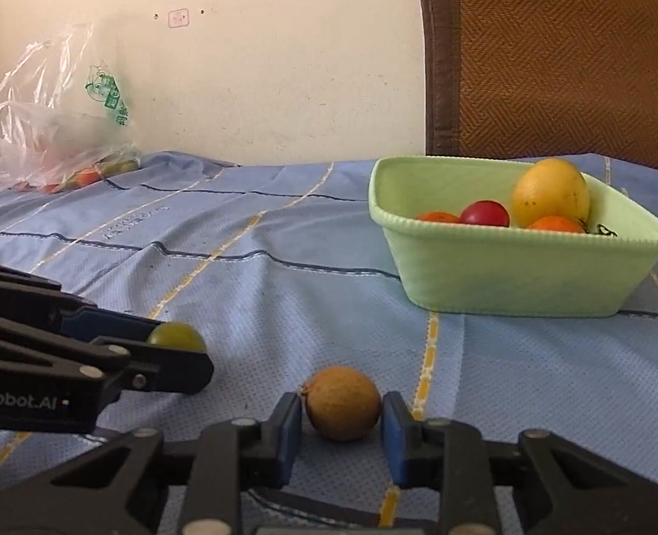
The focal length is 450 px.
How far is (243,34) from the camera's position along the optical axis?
1.601 feet

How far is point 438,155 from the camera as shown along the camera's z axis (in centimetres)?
46.6

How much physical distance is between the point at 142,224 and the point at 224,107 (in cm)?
23.3

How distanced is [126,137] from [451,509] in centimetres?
65.2

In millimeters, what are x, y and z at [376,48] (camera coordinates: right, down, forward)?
(50, -240, 449)

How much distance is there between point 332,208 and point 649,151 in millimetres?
340

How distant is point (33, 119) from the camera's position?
18.00 inches

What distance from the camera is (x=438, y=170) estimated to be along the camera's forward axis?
0.34 meters

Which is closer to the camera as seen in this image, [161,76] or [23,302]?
[23,302]

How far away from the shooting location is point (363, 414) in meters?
0.14

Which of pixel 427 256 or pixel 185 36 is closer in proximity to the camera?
pixel 427 256

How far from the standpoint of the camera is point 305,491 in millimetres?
135

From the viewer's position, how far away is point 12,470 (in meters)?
0.13

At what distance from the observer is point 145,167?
587 mm

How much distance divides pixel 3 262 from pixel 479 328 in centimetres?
38.5

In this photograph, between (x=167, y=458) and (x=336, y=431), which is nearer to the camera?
(x=167, y=458)

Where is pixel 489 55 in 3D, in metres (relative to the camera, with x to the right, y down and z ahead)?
(0.158, -0.215, 0.395)
